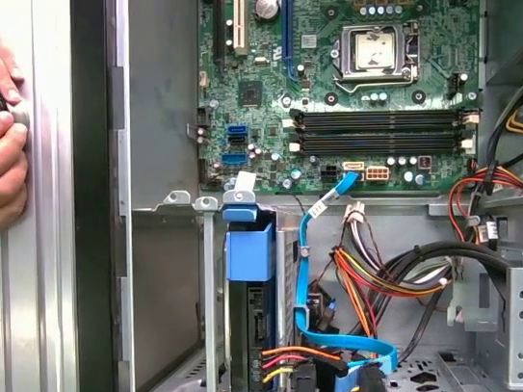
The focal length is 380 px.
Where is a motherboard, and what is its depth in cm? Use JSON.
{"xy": [320, 91], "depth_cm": 33.8}
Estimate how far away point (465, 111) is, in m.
0.32
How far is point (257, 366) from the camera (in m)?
0.20
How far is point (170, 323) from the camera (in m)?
0.29
